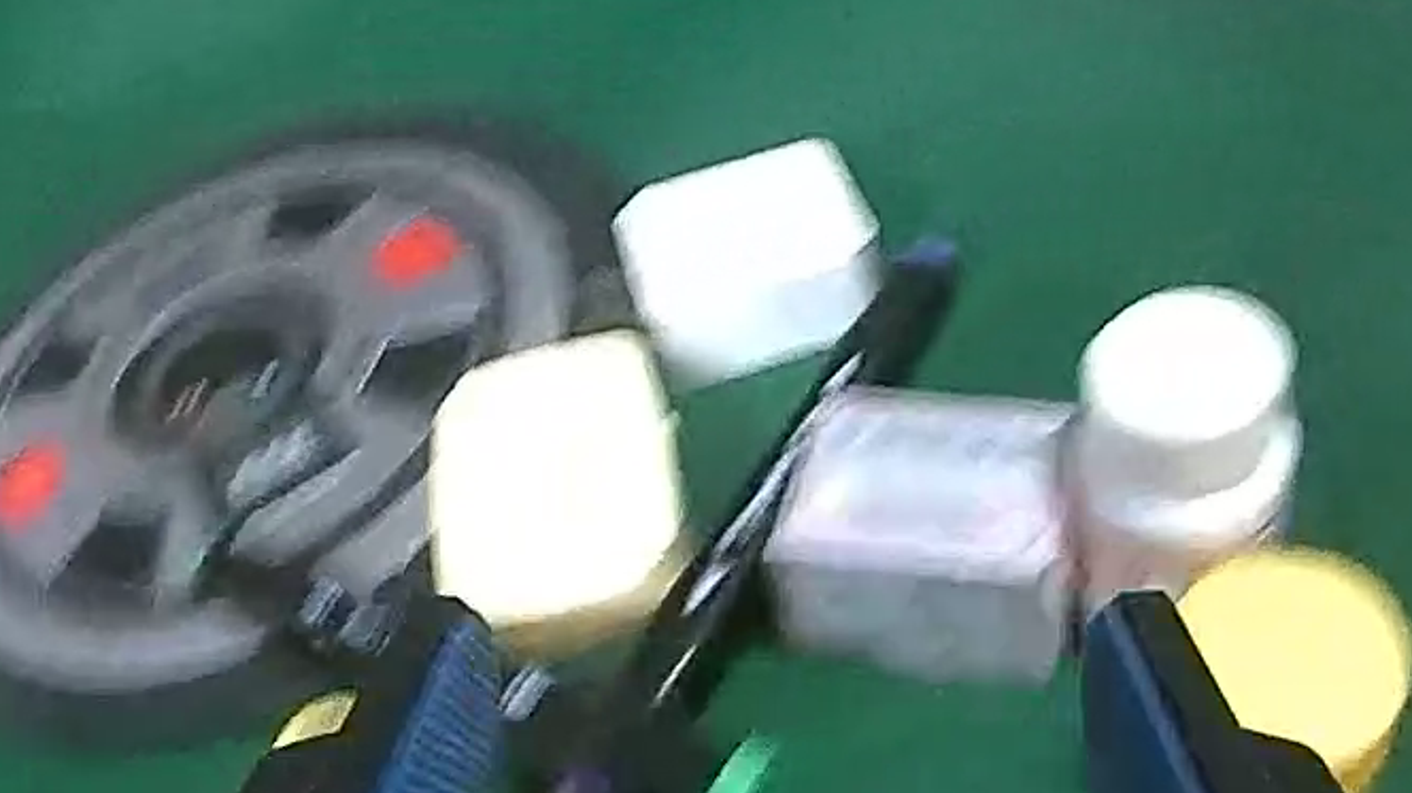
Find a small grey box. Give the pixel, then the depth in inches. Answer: (x=926, y=538), 8.4 in
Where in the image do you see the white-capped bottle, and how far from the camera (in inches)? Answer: (x=1181, y=430), 7.5 in
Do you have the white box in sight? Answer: yes
